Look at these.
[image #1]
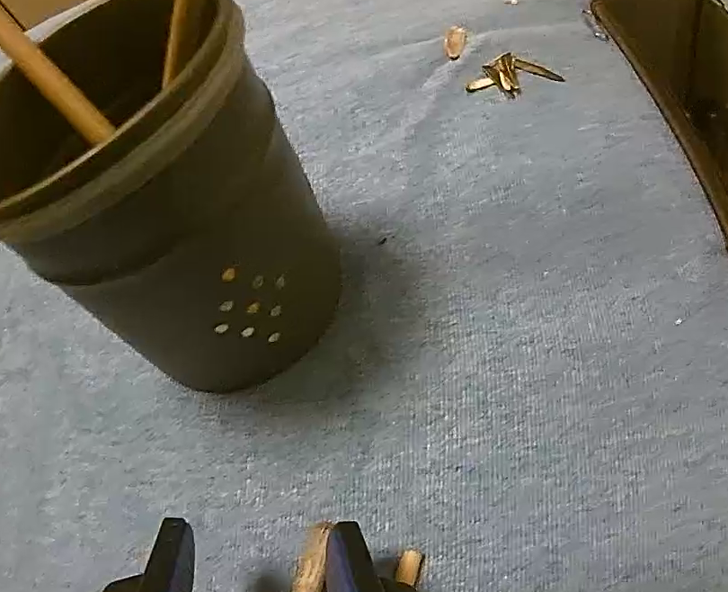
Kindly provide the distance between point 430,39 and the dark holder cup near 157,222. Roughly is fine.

19cm

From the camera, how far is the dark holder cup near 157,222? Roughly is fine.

10cm

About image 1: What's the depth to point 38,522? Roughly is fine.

16cm

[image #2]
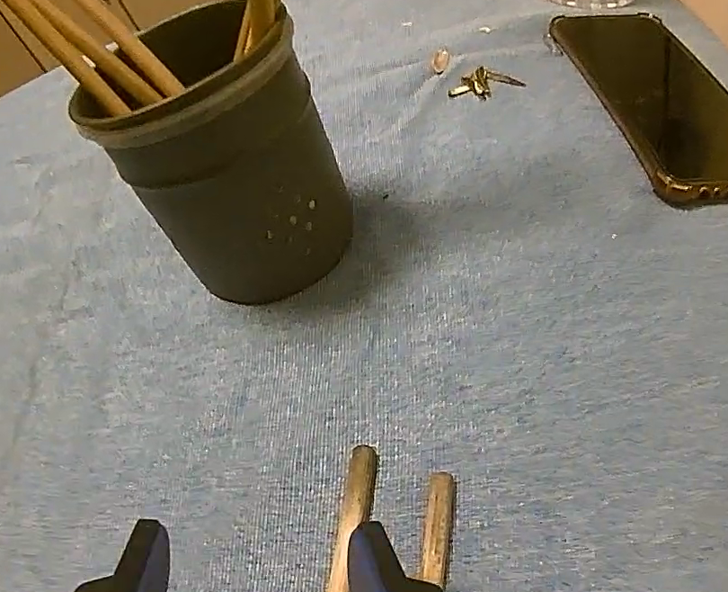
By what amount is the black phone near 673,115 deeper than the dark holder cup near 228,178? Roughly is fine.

6cm

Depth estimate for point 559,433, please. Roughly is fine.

17cm

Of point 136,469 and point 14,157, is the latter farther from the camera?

yes

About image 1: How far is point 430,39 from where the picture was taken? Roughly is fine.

24cm

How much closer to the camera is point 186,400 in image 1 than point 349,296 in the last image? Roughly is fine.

5cm

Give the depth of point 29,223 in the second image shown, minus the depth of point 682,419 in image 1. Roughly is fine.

18cm

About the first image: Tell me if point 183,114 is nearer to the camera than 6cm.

no

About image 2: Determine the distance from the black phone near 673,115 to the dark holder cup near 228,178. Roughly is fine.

22cm

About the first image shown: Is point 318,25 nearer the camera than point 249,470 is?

no

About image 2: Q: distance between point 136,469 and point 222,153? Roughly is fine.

12cm

